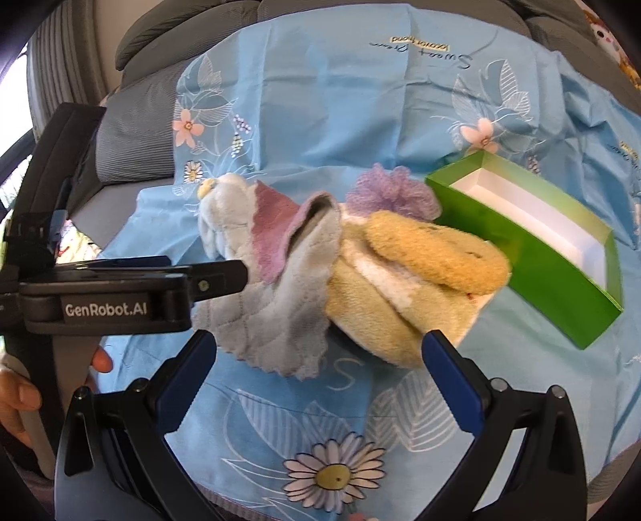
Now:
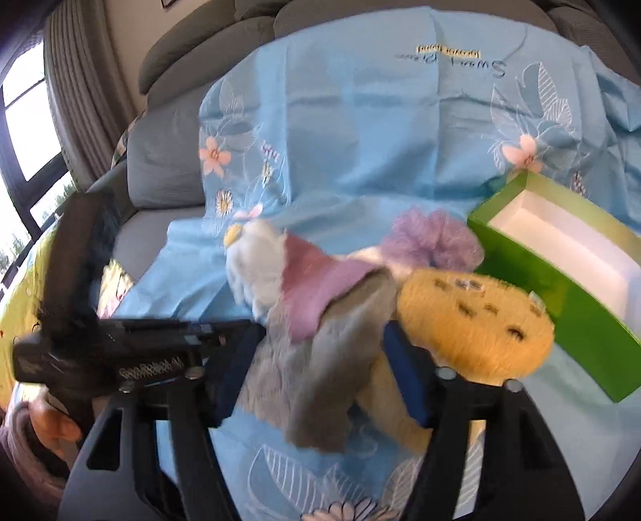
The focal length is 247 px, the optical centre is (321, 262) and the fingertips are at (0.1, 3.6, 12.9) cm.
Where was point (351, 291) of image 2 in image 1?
[306, 222]
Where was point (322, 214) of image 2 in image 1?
[289, 179]
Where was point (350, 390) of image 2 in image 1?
[316, 312]
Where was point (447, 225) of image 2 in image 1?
[407, 181]
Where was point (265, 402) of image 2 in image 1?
[238, 341]
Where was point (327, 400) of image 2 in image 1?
[296, 327]
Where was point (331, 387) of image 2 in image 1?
[297, 314]
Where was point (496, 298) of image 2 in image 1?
[454, 237]
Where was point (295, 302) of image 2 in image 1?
[265, 245]
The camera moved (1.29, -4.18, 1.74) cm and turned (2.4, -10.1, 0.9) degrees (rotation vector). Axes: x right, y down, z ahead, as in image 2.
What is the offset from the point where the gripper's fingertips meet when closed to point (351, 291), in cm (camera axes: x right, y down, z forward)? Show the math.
Same point in image 1: (306, 222)
Lens distortion: small
With the camera's turn undone = (306, 222) rotated by (-2.4, 10.1, -0.9) degrees = (349, 232)
Parallax in y = 232 − 291 = -59 px
Pixels from centre = 232 − 262 = -30 px
Depth = (focal length × move down − pixels from centre × move ahead) / parallax = (247 × (-4.18) − (-30) × 1.74) / (-59) = (-1032.46 − (-52.2)) / (-59) = -980.26 / (-59) = 16.6 cm
Right of the camera = (x − centre x) × depth / focal length = (351 − 321) × 16.6 / 247 = 2.0 cm
Down from the camera = (y − centre y) × depth / focal length = (291 − 262) × 16.6 / 247 = 1.9 cm
Offset = (right, down, depth) − fingertips = (2.0, 1.9, 16.6) − (0.1, 3.6, 12.9) = (1.9, -1.7, 3.7) cm
If I closed now, would that point be between the fingertips? no
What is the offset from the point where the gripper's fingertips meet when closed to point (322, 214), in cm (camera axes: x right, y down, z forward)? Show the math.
Same point in image 1: (289, 179)
Lens distortion: too large to triangulate
Estimated depth ≈ 35.1 cm
Right of the camera = (x − centre x) × depth / focal length = (322 − 321) × 35.1 / 247 = 0.1 cm
Down from the camera = (y − centre y) × depth / focal length = (214 − 262) × 35.1 / 247 = -6.8 cm
Offset = (right, down, depth) − fingertips = (0.1, -6.8, 35.1) − (0.1, 3.6, 12.9) = (0.0, -10.4, 22.2) cm
If I closed now, would that point be between the fingertips? no
